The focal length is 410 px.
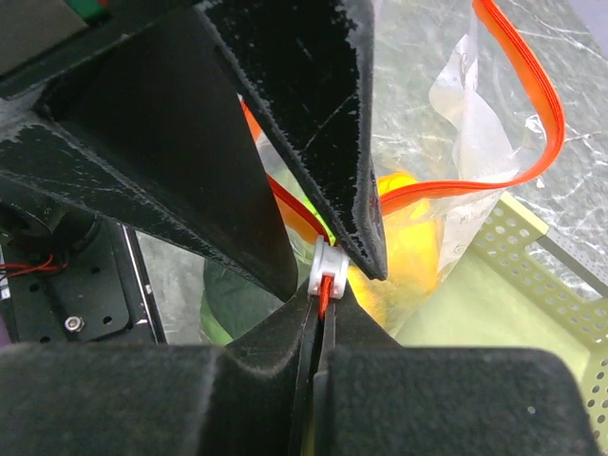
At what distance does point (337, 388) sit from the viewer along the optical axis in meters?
0.03

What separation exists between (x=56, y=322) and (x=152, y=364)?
328 mm

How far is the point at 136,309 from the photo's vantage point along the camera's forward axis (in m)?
0.33

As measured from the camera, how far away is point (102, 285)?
1.075ft

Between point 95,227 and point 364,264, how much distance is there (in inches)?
11.33

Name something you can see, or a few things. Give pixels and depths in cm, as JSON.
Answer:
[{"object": "pale green basket", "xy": [598, 342], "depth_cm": 37.1}, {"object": "dark green toy", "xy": [233, 300], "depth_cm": 21.7}, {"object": "round yellow-orange toy fruit", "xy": [404, 248], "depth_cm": 22.1}, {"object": "small white slider", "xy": [328, 269], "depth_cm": 12.1}]

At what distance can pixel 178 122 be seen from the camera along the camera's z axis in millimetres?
90

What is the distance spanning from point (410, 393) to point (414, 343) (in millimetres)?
353

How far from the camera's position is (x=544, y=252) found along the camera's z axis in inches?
15.06

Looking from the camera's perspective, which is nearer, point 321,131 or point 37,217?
point 321,131

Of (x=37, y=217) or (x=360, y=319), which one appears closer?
(x=360, y=319)

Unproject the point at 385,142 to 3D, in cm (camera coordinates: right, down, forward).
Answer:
(8.9, -9.2, 44.2)

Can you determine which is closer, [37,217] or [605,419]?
[37,217]

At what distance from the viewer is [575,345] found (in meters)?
0.39

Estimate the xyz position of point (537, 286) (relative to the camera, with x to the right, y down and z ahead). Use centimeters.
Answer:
(22.5, 5.6, 37.6)

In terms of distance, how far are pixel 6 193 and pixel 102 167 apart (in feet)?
0.58

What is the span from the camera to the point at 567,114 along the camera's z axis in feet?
1.71

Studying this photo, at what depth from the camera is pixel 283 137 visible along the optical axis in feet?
0.23
